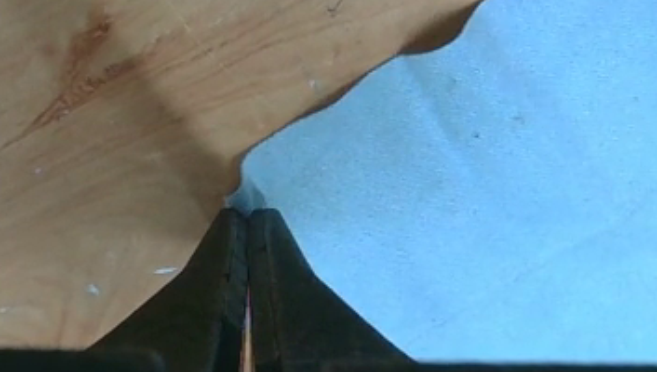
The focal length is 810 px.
how much further is point <496, 337> than point <246, 119> from the cam
Report lengths in centimetres. Answer: 4.5 centimetres
Would you say point <64, 324> sits under 30 centimetres away from the camera? Return a boolean. Answer: true
Does point <317, 252> lie farther from the camera than point <175, 88>? Return a boolean. Answer: true
How far is point <438, 34> from where the picture was taken, in centimetres? Answer: 14.3 centimetres
Need depth of point <656, 175> from the camera. Report lengths in centimetres. Answer: 17.3 centimetres
